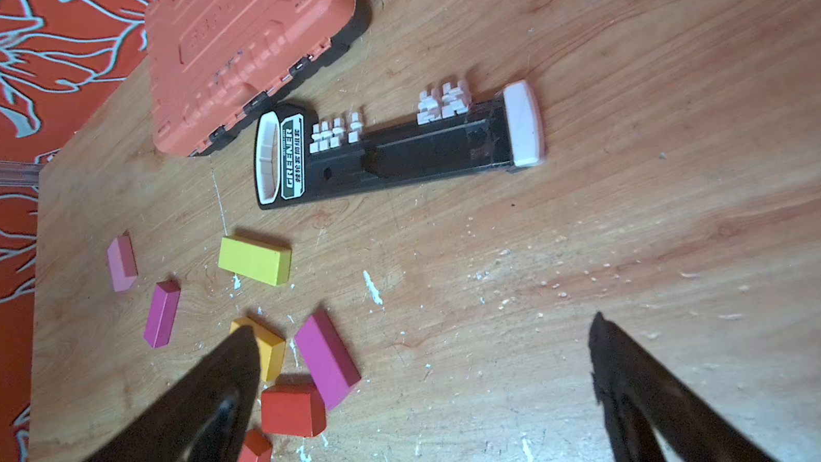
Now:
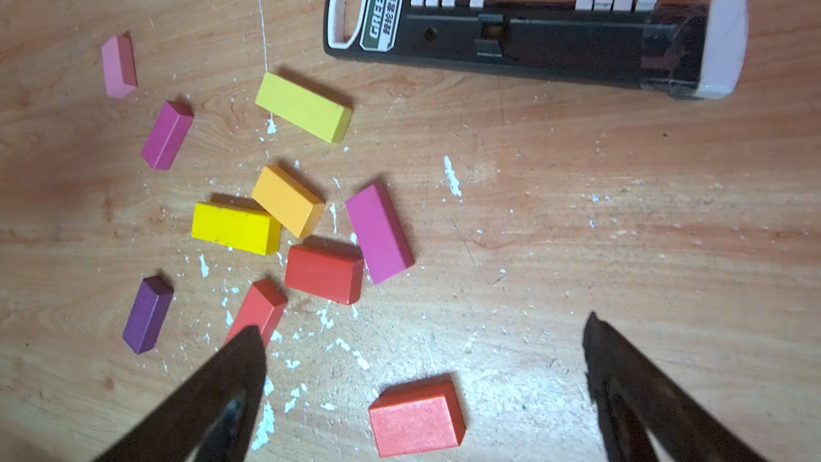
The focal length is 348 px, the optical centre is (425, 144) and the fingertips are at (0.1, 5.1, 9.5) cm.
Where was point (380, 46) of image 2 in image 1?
[295, 193]
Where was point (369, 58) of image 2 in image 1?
[293, 203]
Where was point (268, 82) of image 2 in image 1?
[224, 246]
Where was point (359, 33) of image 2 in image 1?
[279, 187]
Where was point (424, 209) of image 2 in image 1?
[358, 324]
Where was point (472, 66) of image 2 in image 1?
[366, 188]
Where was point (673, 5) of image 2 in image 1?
[482, 102]
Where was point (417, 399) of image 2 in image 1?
out of view
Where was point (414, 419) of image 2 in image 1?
out of view
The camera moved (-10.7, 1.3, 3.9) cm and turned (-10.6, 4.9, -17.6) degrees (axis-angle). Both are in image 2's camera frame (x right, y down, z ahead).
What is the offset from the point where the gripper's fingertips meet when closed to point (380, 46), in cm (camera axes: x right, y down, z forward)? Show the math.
Same point in image 1: (295, 193)
Lens distortion: small
Corrected for the turn = (295, 193) rotated by (10.6, -4.9, 17.6) degrees = (261, 82)
Parallax in x = 261 − 380 = -119 px
Pixels from centre = 261 − 425 = -164 px
Depth = (focal length × move right − pixels from centre × move ahead) ÷ parallax = (348 × (-10.7) − (-164) × 3.9) ÷ (-119) = (-3723.6 − (-639.6)) ÷ (-119) = -3084 ÷ (-119) = 25.9 cm
Right of the camera ≈ -3.4 cm
Down from the camera ≈ -6.8 cm
Offset = (right, down, depth) − fingertips = (-3.4, -6.8, 25.9) − (0.1, 5.1, 9.5) = (-3.5, -11.9, 16.4) cm
Would closing now pinch that exact spot? no
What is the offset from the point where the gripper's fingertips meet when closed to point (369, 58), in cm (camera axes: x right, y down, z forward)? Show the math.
Same point in image 1: (293, 203)
Lens distortion: small
Corrected for the turn = (293, 203) rotated by (10.6, -4.9, 17.6) degrees = (256, 91)
Parallax in x = 256 − 369 = -113 px
Pixels from centre = 256 − 425 = -169 px
Depth = (focal length × move right − pixels from centre × move ahead) ÷ parallax = (348 × (-10.7) − (-169) × 3.9) ÷ (-113) = (-3723.6 − (-659.1)) ÷ (-113) = -3064.5 ÷ (-113) = 27.1 cm
Right of the camera ≈ -4.4 cm
Down from the camera ≈ -6.2 cm
Offset = (right, down, depth) − fingertips = (-4.4, -6.2, 27.1) − (0.1, 5.1, 9.5) = (-4.5, -11.3, 17.6) cm
Would closing now pinch that exact spot? no
